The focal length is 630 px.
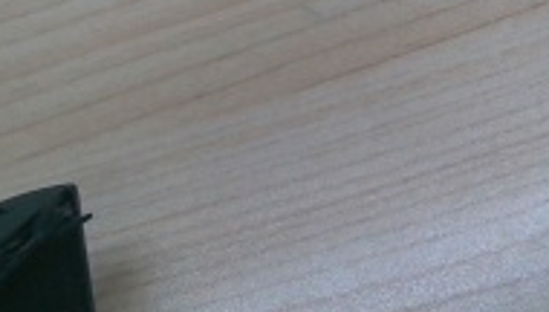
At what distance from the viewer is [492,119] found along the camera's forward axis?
0.365 ft

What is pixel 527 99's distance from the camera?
113 mm

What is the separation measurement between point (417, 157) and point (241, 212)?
0.032 metres

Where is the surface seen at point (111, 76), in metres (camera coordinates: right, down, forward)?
(-0.031, -0.015, 0.123)

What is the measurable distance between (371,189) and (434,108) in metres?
0.020

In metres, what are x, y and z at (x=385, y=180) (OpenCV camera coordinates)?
(0.019, 0.004, 0.108)

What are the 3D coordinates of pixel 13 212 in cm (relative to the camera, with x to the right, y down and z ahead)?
(-3.1, 0.7, 7.8)

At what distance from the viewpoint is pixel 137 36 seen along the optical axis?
12.7cm

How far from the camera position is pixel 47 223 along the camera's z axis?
0.078 m

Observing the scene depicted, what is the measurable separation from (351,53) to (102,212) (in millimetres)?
54

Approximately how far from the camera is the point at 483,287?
0.098 m

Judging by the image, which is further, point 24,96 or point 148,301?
point 24,96

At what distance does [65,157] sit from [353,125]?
52 mm

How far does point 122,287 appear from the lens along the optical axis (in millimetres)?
104

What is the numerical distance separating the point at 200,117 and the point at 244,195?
18 millimetres

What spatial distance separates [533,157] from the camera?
0.352 ft

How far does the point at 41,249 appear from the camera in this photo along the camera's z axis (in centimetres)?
7.6

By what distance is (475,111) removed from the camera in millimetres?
113

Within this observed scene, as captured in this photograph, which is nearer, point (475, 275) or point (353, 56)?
point (475, 275)
